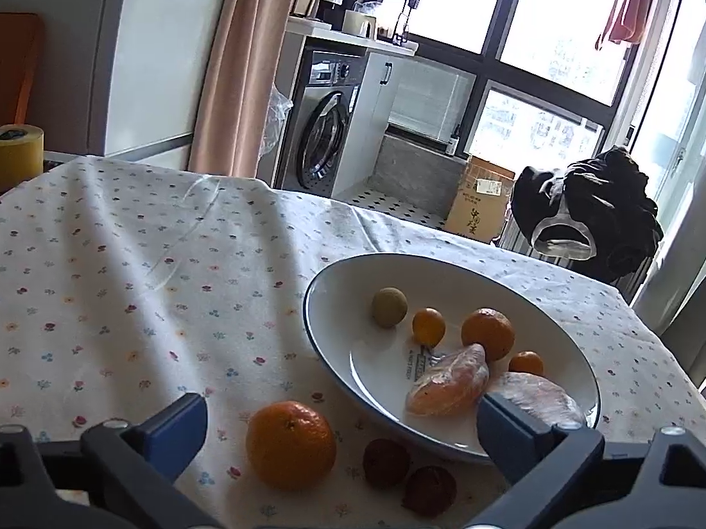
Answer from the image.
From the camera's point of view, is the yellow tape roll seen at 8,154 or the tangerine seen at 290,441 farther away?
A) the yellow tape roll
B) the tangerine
A
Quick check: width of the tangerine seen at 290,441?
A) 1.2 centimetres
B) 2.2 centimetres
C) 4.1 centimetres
C
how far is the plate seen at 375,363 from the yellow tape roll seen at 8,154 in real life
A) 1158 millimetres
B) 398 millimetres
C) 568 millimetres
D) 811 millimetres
B
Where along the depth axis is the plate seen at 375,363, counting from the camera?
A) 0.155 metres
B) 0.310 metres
B
